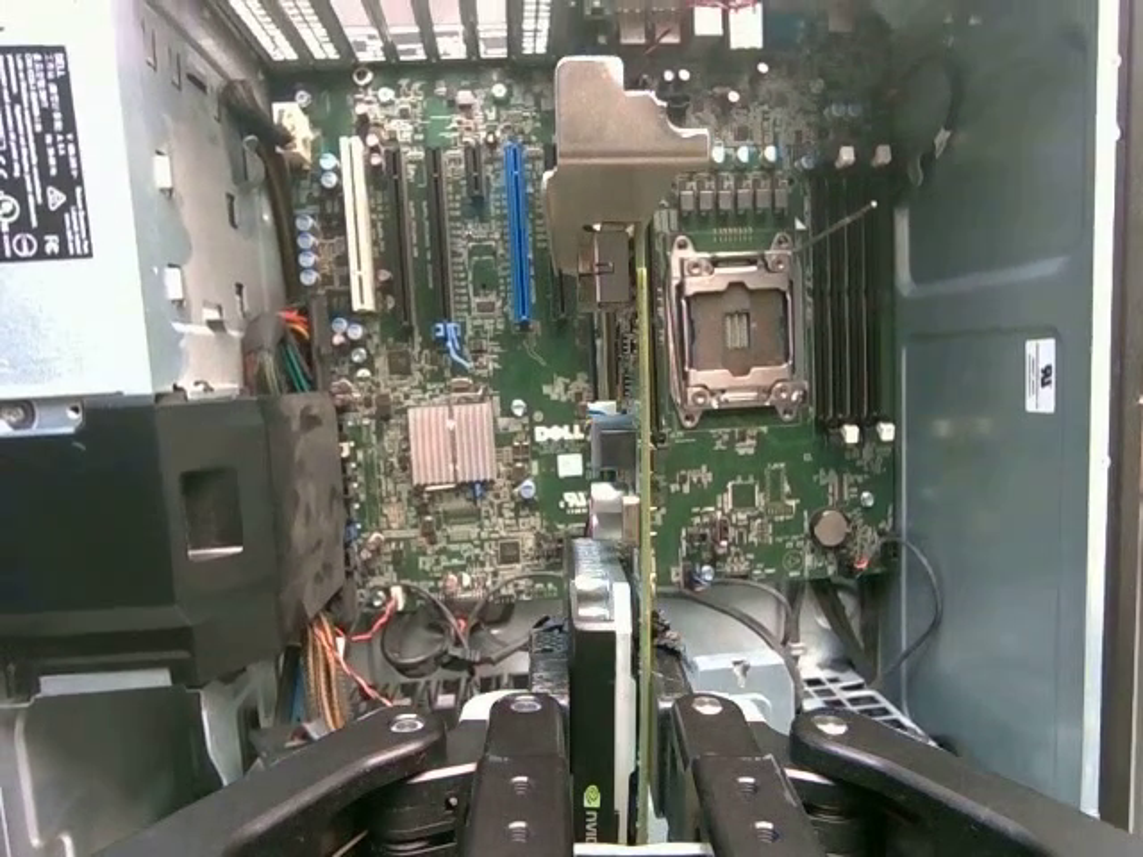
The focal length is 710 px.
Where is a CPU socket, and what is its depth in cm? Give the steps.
Position in the image: (736, 343)
Edge pixels: (731, 255), (739, 408)
Size in pixels = √((739 - 731)² + (408 - 255)²) = 153 px
True size ≈ 8.3 cm
Distance from the camera = focal length · true size / size in pixels = 710 · 8.3 / 153 = 38.5 cm
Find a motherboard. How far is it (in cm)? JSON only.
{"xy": [483, 388], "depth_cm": 37.5}
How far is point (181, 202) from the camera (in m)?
0.257
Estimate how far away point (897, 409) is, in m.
0.392
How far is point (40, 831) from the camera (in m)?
0.260
